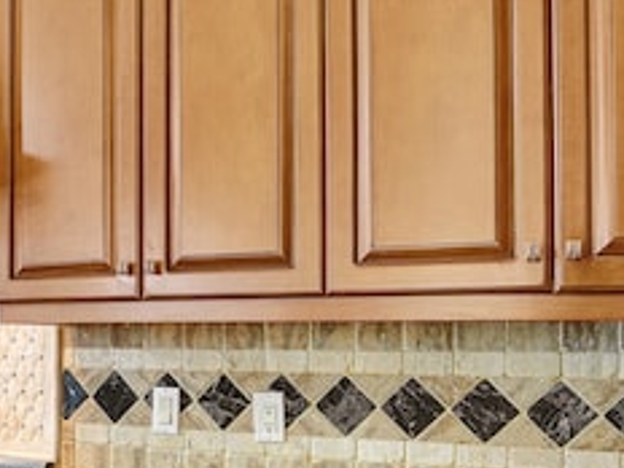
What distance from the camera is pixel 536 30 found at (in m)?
1.76

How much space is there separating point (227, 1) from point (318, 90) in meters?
0.29

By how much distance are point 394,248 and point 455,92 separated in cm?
30

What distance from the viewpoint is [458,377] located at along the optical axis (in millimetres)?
2047

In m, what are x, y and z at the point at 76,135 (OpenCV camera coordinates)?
(-0.54, -0.23, 1.99)

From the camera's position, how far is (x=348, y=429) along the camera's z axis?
2.09 meters

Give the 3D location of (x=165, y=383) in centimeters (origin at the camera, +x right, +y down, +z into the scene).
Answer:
(-37, 38, 221)

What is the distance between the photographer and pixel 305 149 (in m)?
1.85

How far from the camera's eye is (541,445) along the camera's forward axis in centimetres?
199

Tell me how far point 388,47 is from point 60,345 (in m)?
1.13

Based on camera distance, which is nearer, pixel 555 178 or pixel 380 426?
pixel 555 178

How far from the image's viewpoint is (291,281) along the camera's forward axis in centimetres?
182

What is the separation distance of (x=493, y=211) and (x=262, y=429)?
78cm

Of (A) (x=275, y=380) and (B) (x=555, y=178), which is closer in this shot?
(B) (x=555, y=178)

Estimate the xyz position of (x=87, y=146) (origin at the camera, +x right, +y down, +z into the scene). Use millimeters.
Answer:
(-512, -202, 1982)

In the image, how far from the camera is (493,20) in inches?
70.2

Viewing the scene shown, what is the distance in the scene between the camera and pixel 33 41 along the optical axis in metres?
2.05

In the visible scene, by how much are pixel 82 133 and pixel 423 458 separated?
42.1 inches

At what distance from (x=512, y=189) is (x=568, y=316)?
9.8 inches

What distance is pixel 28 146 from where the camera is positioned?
203cm

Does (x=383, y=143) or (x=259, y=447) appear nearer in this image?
(x=383, y=143)
